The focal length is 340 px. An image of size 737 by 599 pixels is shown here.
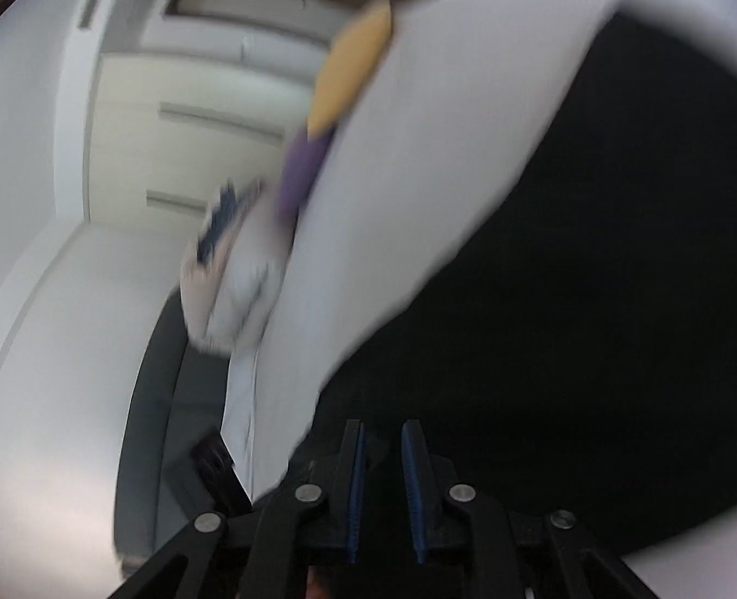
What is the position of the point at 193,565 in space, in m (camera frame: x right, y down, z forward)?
(-0.037, 0.052, 0.045)

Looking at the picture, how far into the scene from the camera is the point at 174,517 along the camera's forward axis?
1.164 metres

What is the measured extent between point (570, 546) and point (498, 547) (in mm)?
18

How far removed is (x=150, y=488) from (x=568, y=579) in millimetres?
1889

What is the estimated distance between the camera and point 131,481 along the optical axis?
121.3 centimetres

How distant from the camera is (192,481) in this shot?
7.61 inches

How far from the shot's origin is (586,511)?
0.322 feet

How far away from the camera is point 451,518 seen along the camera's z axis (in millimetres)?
66

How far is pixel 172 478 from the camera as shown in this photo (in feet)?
0.579

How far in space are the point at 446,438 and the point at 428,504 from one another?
0.459 feet

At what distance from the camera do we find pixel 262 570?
1.79 inches

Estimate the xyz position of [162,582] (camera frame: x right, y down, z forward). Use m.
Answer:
(-0.044, 0.056, 0.040)

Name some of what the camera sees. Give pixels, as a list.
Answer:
- pants [623,291]

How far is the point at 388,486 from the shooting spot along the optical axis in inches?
8.91
